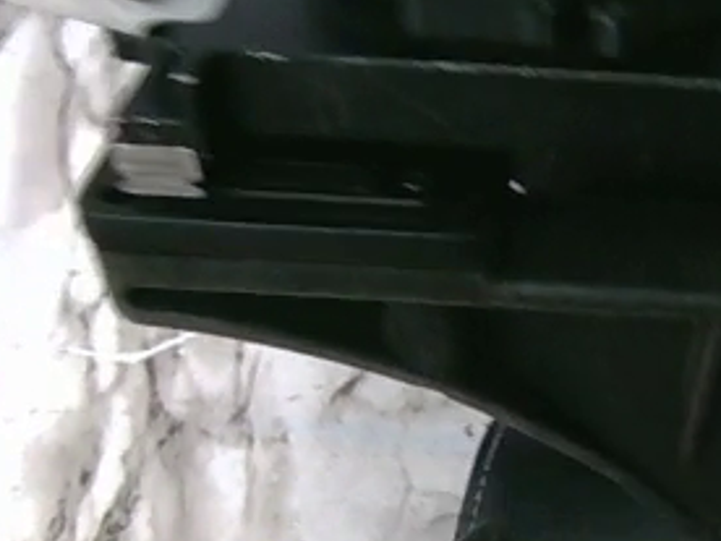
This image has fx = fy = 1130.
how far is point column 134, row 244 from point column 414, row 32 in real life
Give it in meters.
0.041 m.
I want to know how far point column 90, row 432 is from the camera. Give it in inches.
12.4 in.
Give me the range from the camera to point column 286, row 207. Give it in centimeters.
14.0 cm.
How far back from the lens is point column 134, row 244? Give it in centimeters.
14.4 cm.
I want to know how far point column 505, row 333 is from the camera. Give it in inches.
6.3 in.
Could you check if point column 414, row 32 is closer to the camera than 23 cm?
Yes.
